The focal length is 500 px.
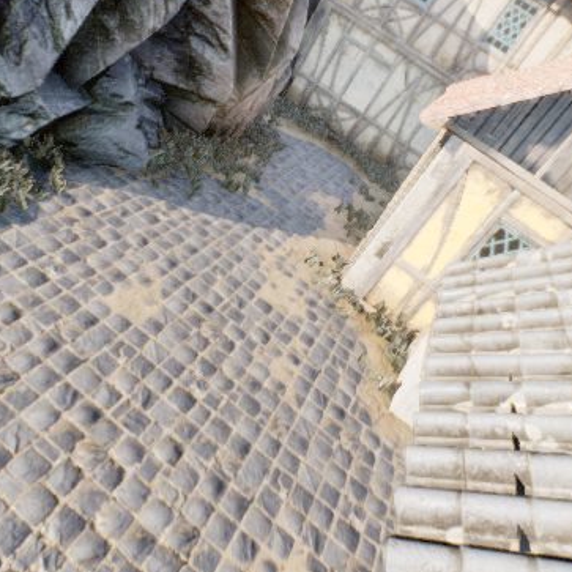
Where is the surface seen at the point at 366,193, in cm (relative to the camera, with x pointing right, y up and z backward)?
(188, 222, -1154)

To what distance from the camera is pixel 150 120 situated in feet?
26.2

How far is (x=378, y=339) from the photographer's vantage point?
7.73 meters

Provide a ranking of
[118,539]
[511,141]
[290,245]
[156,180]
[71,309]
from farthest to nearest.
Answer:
[290,245], [156,180], [511,141], [71,309], [118,539]

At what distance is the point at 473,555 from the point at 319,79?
1307 cm

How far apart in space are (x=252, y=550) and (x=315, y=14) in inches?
472

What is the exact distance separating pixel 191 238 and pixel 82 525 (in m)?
3.91

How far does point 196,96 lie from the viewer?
8.55 metres

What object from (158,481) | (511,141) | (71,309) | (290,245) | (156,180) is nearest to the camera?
(158,481)

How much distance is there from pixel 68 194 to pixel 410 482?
6.01 m

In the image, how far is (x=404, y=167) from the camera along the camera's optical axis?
1316cm

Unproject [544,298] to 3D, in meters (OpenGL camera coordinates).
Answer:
(1.25, -0.04, -2.47)

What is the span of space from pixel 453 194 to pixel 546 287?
14.9ft

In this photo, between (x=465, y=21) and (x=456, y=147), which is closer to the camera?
(x=456, y=147)

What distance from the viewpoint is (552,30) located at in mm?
10566

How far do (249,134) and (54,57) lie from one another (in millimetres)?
5051

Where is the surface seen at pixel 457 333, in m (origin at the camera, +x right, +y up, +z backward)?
(0.83, -0.21, -2.50)

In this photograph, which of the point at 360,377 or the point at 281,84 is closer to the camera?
the point at 360,377

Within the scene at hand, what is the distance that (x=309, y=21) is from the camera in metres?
12.3

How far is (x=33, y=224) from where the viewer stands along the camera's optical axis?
5.84 meters

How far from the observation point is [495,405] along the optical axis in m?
1.99

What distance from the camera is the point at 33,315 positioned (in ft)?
16.5

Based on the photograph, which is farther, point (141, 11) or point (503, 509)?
point (141, 11)
